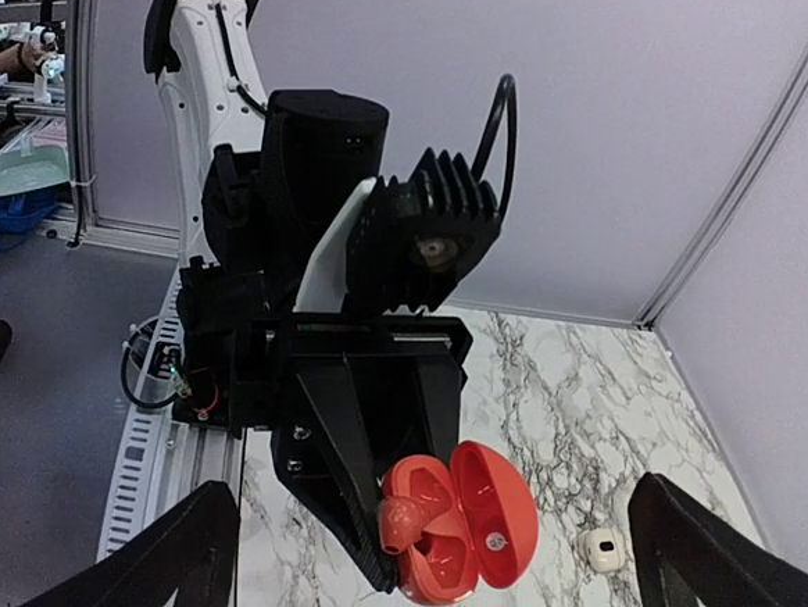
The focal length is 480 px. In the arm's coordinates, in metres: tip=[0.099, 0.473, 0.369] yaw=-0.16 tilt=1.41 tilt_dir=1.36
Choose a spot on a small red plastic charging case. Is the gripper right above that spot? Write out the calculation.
Small red plastic charging case: pixel (460, 524)
Where the gripper would land: (380, 579)
Error right in the picture ~ 0.022 m
Error up in the picture ~ 0.017 m
Picture right, in the arm's axes = (cos(yaw), sin(yaw)) = (cos(-0.16), sin(-0.16)) = (0.987, -0.159)
Picture up, in the arm's axes = (-sin(yaw), cos(yaw)) = (0.159, 0.987)
Move = error right * picture right + error up * picture up = 0.022 * (0.987, -0.159) + 0.017 * (0.159, 0.987) = (0.024, 0.013) m
New position = tip + move = (0.099, 0.473) + (0.024, 0.013) = (0.123, 0.486) m
Distance to move = sqrt(0.024**2 + 0.013**2) = 0.027 m
Lined up (within 0.02 m)? 0.027 >= 0.02, so no
